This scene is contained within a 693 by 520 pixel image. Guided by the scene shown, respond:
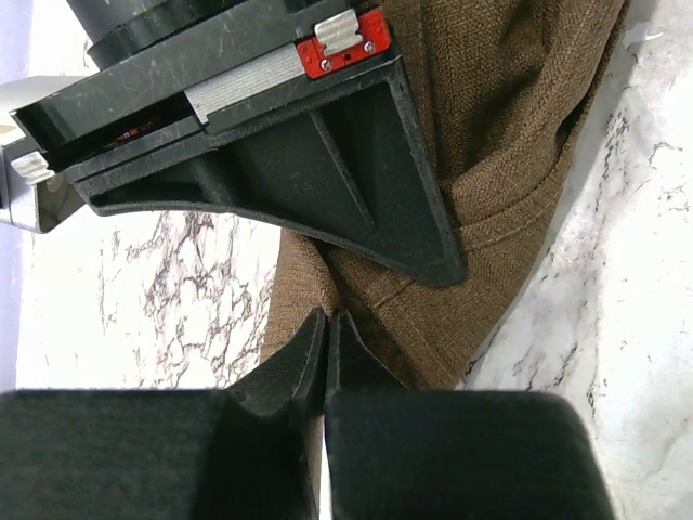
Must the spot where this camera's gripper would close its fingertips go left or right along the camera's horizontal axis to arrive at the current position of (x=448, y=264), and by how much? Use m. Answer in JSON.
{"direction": "right", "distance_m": 0.039}

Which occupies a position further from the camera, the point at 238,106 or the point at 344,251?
the point at 344,251

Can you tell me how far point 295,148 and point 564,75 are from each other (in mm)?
78

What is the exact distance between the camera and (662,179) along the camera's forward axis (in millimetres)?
127

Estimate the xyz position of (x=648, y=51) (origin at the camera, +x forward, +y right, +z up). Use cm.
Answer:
(12.7, 9.0, 6.5)

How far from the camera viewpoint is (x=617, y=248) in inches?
5.31

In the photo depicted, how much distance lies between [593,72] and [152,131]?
125mm

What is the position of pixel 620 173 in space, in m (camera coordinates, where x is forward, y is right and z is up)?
(0.133, 0.086, 0.029)

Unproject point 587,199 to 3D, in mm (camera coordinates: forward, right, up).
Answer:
(139, 78, 22)

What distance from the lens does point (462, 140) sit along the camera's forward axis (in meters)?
0.147

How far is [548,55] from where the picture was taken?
0.122 metres

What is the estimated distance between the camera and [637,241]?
0.132 meters

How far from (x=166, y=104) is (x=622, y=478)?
7.05 inches

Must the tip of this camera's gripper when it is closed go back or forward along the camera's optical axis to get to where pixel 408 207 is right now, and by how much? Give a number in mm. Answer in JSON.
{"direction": "back", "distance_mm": 19}

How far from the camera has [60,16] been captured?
1.277 feet

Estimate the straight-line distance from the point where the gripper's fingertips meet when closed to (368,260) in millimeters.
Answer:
24

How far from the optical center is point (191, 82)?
0.094 metres

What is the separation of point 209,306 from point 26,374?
1.331 ft

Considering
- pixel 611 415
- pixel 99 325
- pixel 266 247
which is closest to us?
pixel 611 415

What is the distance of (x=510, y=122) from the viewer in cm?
13.9

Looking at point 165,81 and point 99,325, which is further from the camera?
point 99,325

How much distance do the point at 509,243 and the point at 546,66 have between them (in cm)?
5.3

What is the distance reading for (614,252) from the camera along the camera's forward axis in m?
0.135

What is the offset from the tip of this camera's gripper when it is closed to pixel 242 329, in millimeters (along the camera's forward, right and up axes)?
(104, -58, -20)

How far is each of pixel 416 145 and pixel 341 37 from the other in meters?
0.036

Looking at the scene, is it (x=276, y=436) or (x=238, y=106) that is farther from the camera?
(x=238, y=106)

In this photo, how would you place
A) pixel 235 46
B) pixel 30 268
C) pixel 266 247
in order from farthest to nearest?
pixel 30 268 > pixel 266 247 > pixel 235 46
